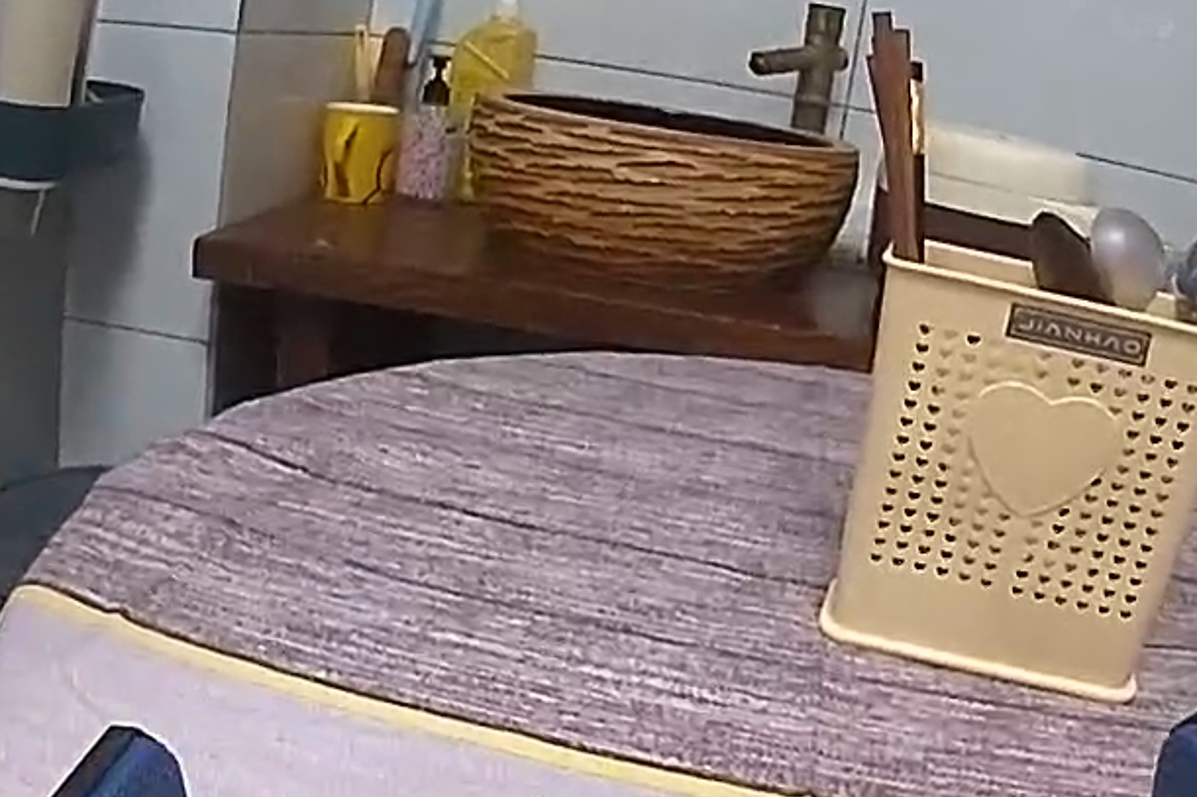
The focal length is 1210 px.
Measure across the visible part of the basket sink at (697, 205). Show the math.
True span: about 35.3 cm
Edge pixels: (467, 168), (839, 228)
Apparent span = sqrt((839 - 467)^2 + (228 - 168)^2) = 377 px
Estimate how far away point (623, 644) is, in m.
0.447
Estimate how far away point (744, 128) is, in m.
1.334
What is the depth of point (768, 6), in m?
1.400
